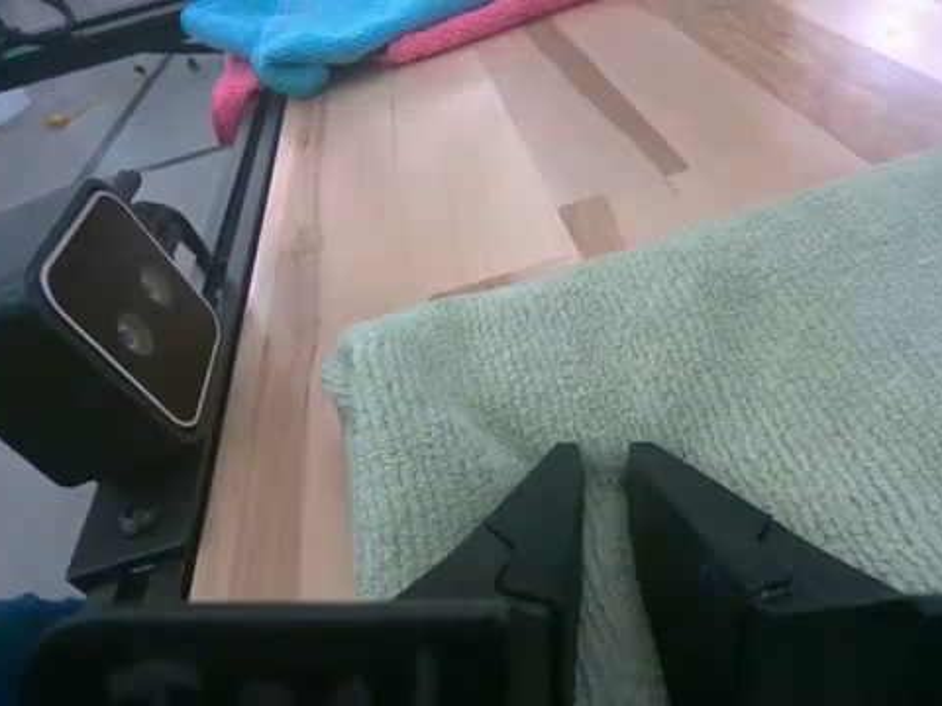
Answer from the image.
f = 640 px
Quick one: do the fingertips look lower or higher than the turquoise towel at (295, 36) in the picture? Lower
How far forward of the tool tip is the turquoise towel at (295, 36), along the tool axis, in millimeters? About 221 mm
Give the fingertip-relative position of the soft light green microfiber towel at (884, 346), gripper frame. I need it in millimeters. 57 mm to the right, then 13 mm up, then 25 mm forward
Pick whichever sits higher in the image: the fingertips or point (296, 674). The fingertips
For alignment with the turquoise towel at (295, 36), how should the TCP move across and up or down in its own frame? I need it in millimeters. 124 mm to the left, then 91 mm up
